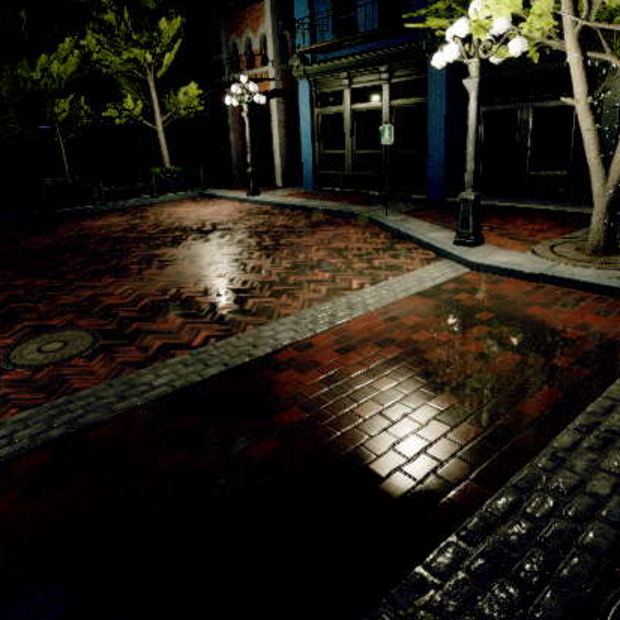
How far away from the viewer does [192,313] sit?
6.15 m

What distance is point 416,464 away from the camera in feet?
11.1

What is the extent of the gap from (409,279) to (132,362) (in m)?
3.94

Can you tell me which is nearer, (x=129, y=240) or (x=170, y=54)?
(x=129, y=240)

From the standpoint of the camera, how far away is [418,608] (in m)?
2.46

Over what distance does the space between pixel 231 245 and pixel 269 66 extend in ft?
32.5

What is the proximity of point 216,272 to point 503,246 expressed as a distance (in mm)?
4700

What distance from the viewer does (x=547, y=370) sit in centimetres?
446

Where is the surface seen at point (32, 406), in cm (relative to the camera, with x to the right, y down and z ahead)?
(-246, 83, 423)

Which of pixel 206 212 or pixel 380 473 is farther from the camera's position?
pixel 206 212

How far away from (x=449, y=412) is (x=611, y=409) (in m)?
1.20

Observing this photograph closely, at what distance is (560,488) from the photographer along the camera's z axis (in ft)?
10.3

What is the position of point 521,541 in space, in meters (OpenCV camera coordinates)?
(1.12, 1.21, 2.80)

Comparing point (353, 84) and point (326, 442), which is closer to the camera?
point (326, 442)

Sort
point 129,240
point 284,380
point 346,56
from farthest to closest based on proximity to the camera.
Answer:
1. point 346,56
2. point 129,240
3. point 284,380

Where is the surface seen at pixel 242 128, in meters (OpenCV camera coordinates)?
(-2.80, -7.50, 18.88)

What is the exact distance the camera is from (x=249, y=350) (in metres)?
5.05

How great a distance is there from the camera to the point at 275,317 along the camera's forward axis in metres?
5.89

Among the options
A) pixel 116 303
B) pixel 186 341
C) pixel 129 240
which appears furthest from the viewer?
pixel 129 240

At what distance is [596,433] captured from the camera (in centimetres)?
363

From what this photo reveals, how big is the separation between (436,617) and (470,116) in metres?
6.87

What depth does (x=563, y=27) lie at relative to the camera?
22.9 ft

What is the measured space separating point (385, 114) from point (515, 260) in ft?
25.0
